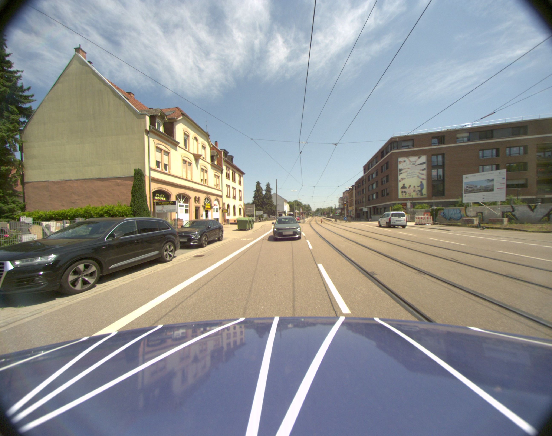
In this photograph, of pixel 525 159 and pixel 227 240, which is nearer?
pixel 227 240

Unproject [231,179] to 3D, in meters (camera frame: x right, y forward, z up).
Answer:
(-8.57, 36.39, 7.67)

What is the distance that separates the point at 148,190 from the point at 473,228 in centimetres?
2879

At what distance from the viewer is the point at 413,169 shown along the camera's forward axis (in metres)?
39.0

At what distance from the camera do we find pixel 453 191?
37226 millimetres

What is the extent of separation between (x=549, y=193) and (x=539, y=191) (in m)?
1.39

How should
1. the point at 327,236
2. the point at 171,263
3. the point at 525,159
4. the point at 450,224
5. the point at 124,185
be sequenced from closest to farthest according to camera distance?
the point at 171,263, the point at 327,236, the point at 124,185, the point at 450,224, the point at 525,159

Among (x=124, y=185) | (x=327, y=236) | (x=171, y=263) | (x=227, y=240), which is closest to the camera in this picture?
(x=171, y=263)

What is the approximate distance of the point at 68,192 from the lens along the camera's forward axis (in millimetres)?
17447

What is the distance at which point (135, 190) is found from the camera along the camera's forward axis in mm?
15400

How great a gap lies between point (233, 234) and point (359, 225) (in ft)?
51.2

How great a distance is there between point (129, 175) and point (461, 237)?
25304 millimetres

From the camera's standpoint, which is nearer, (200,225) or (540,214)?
(200,225)

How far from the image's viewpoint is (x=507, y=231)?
1452 cm

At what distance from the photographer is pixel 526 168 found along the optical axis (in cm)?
3425

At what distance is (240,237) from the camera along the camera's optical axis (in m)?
16.5

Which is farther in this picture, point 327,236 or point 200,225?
point 327,236

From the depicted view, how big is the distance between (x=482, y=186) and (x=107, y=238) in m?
29.8

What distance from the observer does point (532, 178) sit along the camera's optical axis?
3388 centimetres

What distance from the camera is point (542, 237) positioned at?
11.6 metres

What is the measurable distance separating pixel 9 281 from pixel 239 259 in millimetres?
5609

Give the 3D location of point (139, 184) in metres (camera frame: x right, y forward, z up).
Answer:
(-11.04, 15.54, 2.85)

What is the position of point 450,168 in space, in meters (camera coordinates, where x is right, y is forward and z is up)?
(33.33, 37.17, 9.97)
